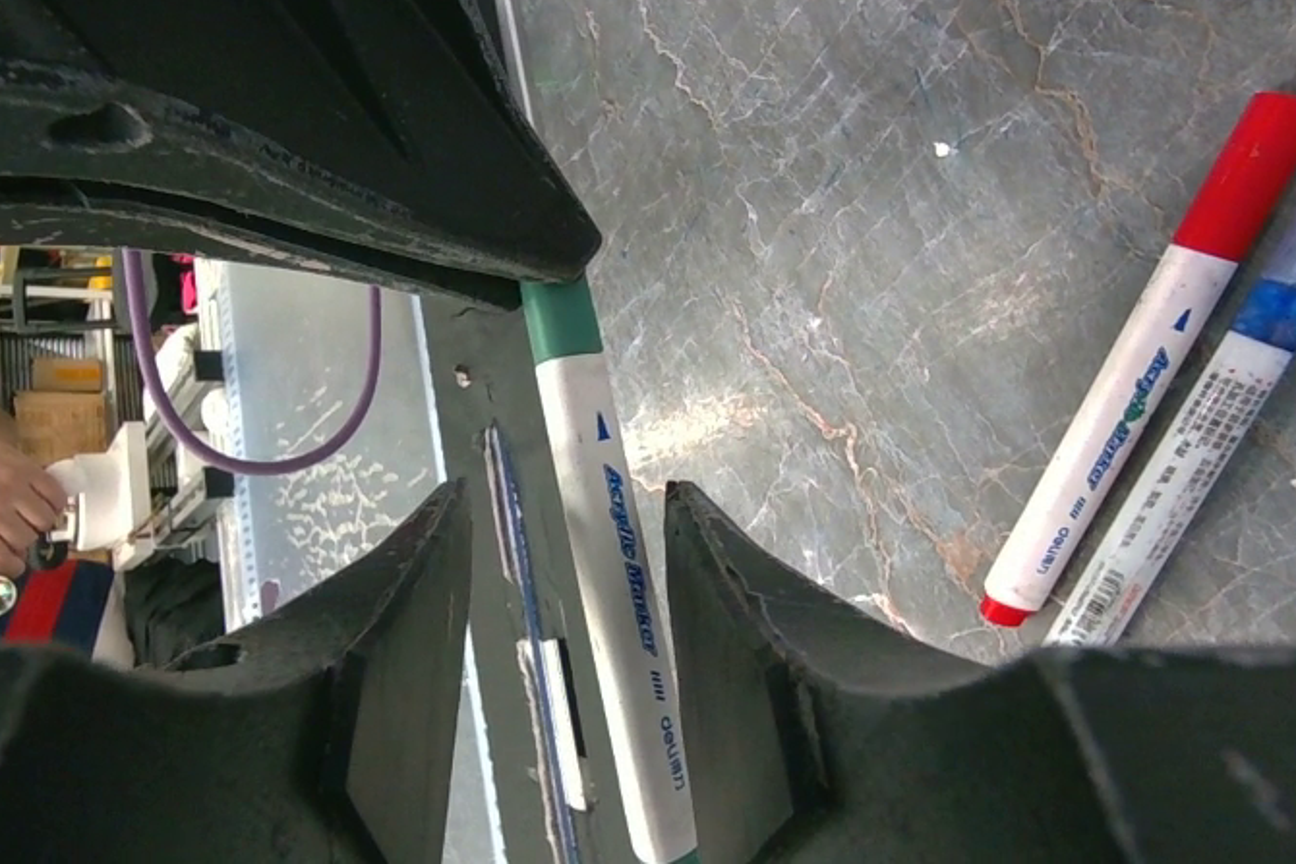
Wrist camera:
real length of the pen at 1273,130 - 12.2 centimeters
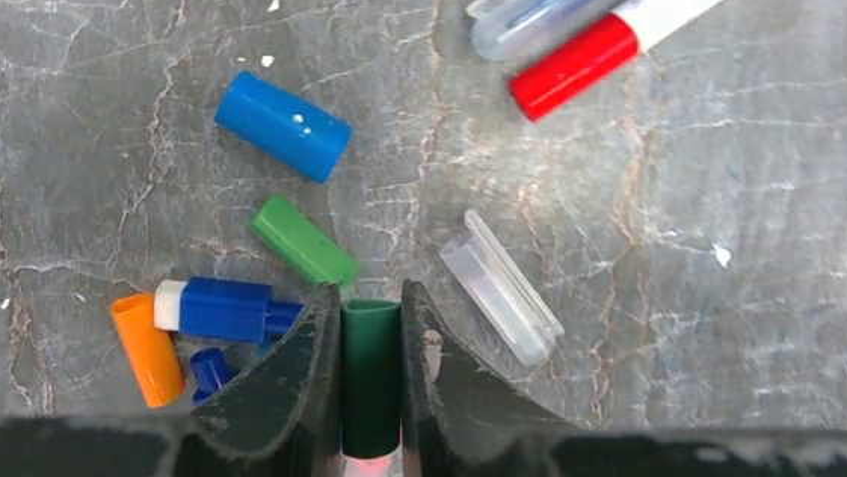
real length of the blue cap at 266,115 - 3.0 centimeters
